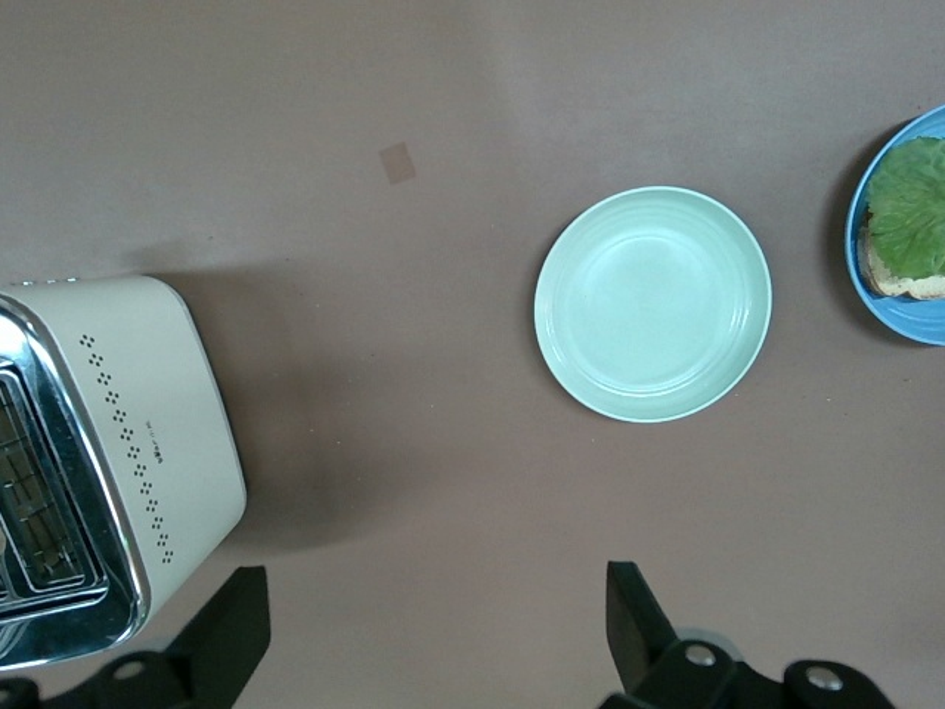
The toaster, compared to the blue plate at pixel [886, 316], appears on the left side in the image.
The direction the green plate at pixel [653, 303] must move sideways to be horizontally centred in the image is left.
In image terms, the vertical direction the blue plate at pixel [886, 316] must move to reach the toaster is down.
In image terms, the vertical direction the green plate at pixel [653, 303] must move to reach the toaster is down.
